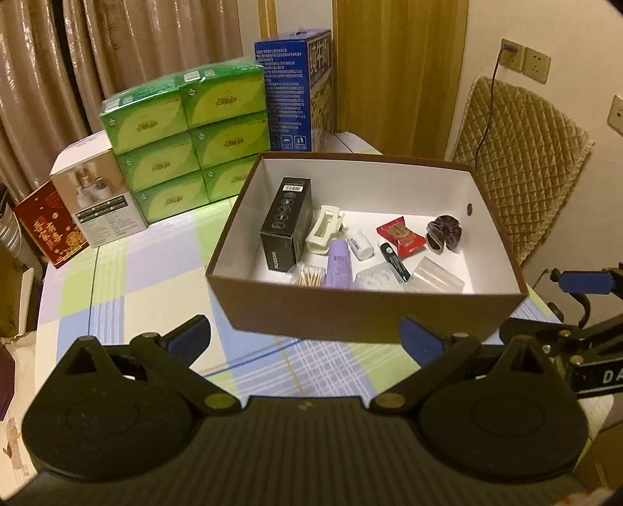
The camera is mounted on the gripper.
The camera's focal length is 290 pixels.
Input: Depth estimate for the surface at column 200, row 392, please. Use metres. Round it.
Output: 0.06 metres
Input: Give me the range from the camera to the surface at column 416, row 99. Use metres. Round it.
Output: 0.75 metres
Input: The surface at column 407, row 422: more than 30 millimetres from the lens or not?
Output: Yes
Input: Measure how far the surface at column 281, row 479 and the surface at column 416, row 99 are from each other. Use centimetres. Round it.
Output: 92 centimetres
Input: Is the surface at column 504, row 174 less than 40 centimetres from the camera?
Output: No
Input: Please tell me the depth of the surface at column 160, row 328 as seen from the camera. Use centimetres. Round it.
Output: 36 centimetres
